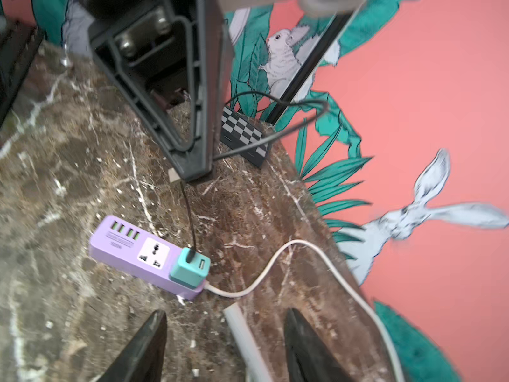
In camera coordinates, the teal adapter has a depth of twenty-six centimetres.
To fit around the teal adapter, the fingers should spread four centimetres.
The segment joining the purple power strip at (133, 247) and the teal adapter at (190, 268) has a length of nine centimetres.
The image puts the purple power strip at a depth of twenty-eight centimetres.
